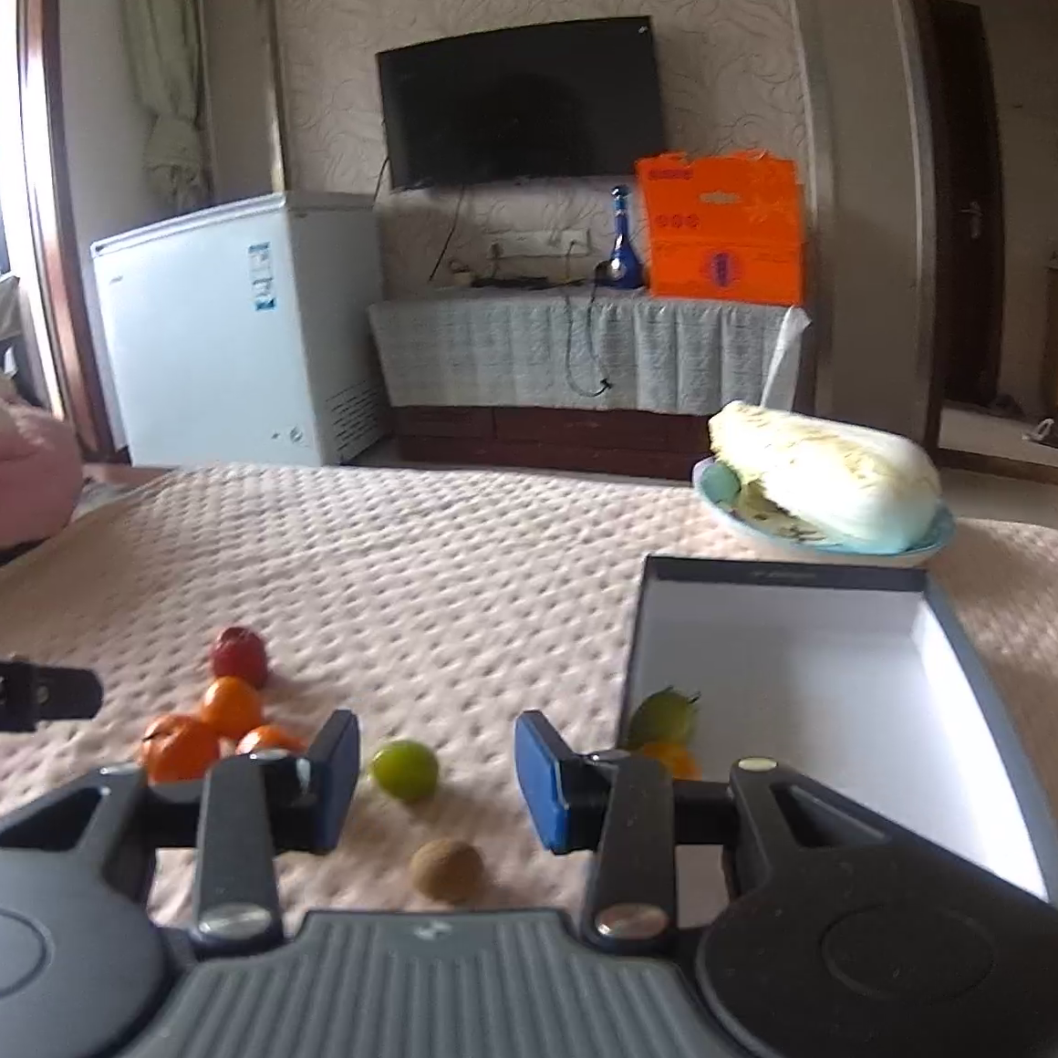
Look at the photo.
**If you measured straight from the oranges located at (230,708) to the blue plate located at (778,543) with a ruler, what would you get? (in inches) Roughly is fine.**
13

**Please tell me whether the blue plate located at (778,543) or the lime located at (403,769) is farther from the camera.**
blue plate

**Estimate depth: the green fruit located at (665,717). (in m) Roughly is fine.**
0.27

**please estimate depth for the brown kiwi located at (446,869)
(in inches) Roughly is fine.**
9

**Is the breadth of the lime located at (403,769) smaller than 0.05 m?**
yes

